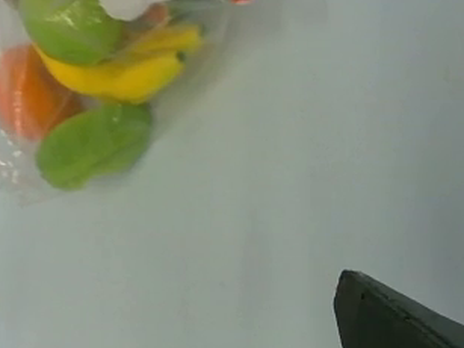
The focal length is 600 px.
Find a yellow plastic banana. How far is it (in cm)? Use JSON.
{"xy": [126, 80], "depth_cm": 44.3}
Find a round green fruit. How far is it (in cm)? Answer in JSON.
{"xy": [65, 20], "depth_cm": 41.5}
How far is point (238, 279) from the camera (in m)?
0.438
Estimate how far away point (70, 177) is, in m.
0.471
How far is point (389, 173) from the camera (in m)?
0.381
